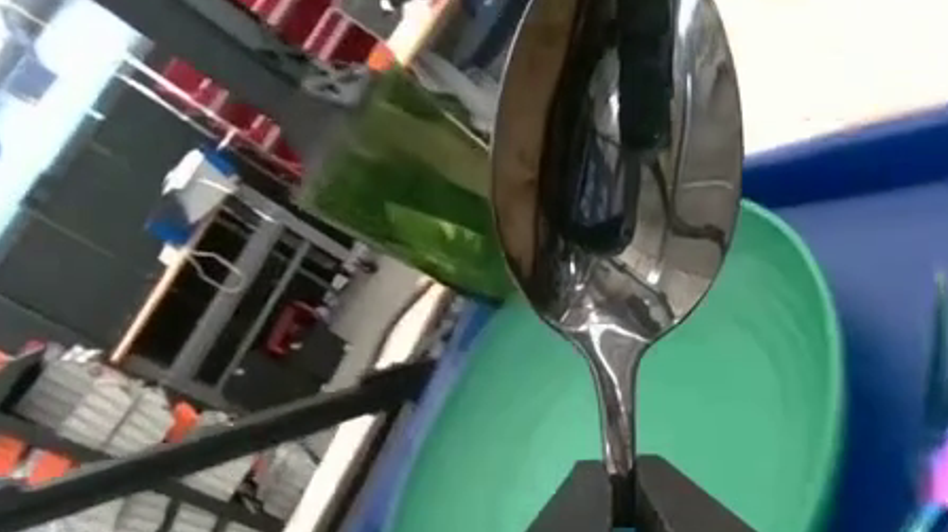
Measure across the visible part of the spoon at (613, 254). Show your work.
Real size ≈ 3.4 cm
Edges: (505, 254), (724, 254)
Size in pixels = 724 - 505 = 219 px
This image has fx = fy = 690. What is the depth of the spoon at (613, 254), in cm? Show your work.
Depth = focal length · real size / size in pixels = 690 · 3.4 / 219 = 10.7 cm
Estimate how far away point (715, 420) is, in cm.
26.0
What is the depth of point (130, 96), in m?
3.615
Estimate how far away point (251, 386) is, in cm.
365.7
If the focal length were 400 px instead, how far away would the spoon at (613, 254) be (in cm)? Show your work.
Depth = focal length · real size / size in pixels = 400 · 3.4 / 219 = 6.2 cm
